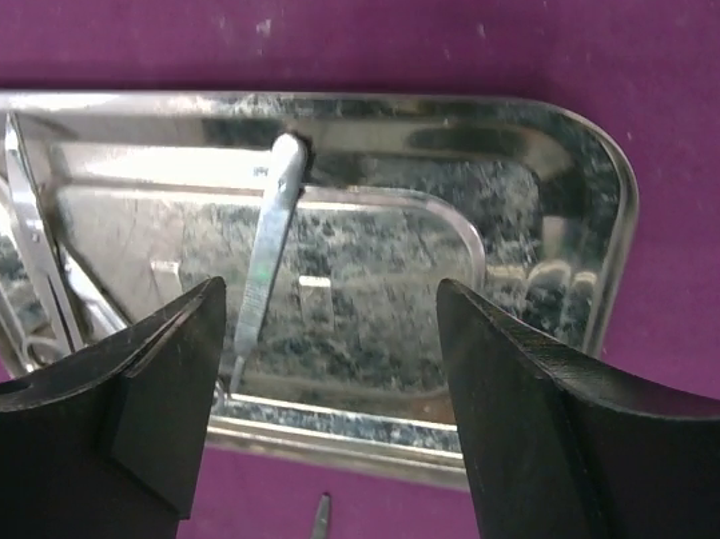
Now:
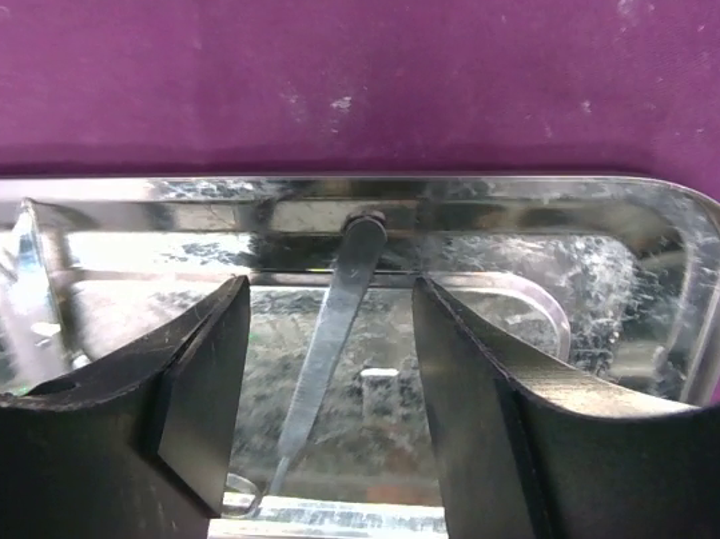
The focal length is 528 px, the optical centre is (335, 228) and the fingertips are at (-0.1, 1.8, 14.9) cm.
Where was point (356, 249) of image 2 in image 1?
[284, 165]
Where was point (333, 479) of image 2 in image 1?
[284, 380]
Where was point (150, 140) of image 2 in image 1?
[108, 58]
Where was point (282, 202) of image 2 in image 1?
[218, 120]
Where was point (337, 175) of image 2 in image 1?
[264, 93]
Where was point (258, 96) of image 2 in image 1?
[192, 20]
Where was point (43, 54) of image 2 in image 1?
out of view
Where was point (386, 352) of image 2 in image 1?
[318, 262]
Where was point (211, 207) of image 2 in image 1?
[160, 123]
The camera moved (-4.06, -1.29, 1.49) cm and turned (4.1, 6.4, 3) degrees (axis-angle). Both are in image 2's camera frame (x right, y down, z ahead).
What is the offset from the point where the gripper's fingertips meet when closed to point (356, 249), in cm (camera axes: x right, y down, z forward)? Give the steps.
Same point in image 1: (284, 165)
Lens distortion: small
With the camera's turn undone = (284, 165) rotated by (-4.1, -6.4, -3) degrees = (222, 207)
Disparity in x = 222 - 356 = -134 px
Pixels from centre = 222 - 335 = -113 px
Depth = (focal length * move right - pixels from centre * move ahead) / disparity = (528 * (-4.06) - (-113) * 1.49) / (-134) = (-2143.68 - (-168.37)) / (-134) = -1975.31 / (-134) = 14.7 cm
Right of the camera = (x - centre x) * depth / focal length = (356 - 335) * 14.7 / 528 = 0.6 cm
Down from the camera = (y - centre y) * depth / focal length = (249 - 228) * 14.7 / 528 = 0.6 cm
Offset = (right, down, depth) - fingertips = (0.6, 0.6, 14.7) - (-0.1, 1.8, 14.9) = (0.7, -1.2, -0.2) cm
Between the fingers? maybe
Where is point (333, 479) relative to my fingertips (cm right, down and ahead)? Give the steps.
Same point in image 1: (284, 380)
Lens distortion: small
With the camera's turn undone = (284, 380) rotated by (-4.1, -6.4, -3) degrees = (231, 429)
Disparity in x = 231 - 333 = -102 px
Pixels from centre = 231 - 335 = -104 px
Depth = (focal length * move right - pixels from centre * move ahead) / disparity = (528 * (-4.06) - (-104) * 1.49) / (-102) = (-2143.68 - (-154.96)) / (-102) = -1988.72 / (-102) = 19.5 cm
Right of the camera = (x - centre x) * depth / focal length = (333 - 335) * 19.5 / 528 = -0.1 cm
Down from the camera = (y - centre y) * depth / focal length = (479 - 228) * 19.5 / 528 = 9.3 cm
Offset = (right, down, depth) - fingertips = (-0.1, 9.3, 19.5) - (-0.1, 1.8, 14.9) = (0.0, 7.5, 4.6) cm
Between the fingers? no
